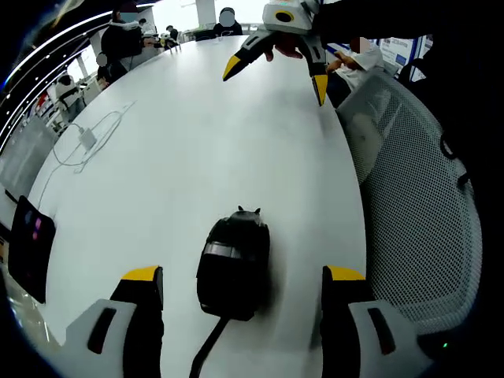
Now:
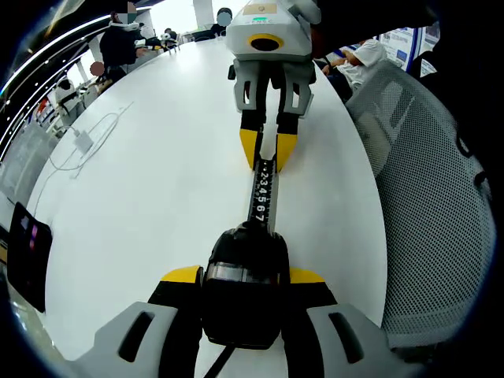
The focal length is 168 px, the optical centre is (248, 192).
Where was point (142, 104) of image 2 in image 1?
[144, 103]
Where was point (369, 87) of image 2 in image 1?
[361, 92]
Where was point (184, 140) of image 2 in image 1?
[186, 140]
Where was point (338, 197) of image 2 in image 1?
[322, 194]
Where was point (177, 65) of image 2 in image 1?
[178, 64]
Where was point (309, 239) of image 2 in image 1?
[294, 229]
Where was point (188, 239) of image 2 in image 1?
[189, 227]
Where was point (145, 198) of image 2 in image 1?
[150, 191]
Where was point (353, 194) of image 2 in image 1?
[336, 192]
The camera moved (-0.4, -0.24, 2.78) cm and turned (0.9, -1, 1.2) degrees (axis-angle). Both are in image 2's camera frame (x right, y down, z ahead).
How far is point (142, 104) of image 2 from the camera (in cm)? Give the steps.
In image 1: (144, 103)
Lens distortion: too large to triangulate
Estimated depth ~ 35.5 cm
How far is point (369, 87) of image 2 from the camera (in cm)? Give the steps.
In image 1: (361, 92)
Lens distortion: too large to triangulate
Estimated depth ~ 21.4 cm
